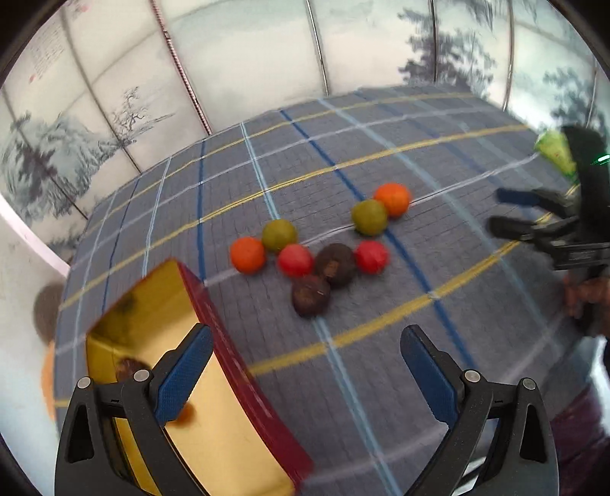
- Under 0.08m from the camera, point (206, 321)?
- No.
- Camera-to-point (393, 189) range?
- About 0.23m.
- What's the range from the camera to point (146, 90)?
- About 0.57m.
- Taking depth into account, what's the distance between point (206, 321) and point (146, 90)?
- About 0.97m.
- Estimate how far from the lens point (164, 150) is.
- About 0.82m.
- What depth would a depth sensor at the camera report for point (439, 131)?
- About 0.34m.
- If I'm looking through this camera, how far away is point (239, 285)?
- About 0.24m.
